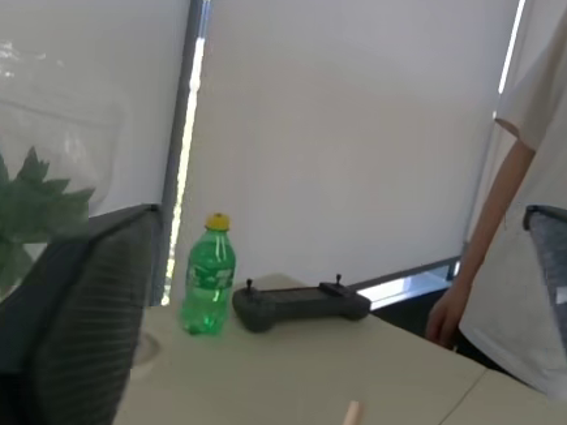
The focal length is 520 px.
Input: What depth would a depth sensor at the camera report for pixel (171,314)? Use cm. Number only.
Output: 74.3
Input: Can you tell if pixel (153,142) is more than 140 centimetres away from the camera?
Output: Nope
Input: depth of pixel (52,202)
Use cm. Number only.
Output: 38.0
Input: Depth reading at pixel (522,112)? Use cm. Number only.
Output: 80.8
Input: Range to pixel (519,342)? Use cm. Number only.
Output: 81.8
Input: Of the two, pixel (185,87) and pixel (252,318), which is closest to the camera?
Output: pixel (252,318)
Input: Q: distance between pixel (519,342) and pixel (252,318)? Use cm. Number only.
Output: 43.2
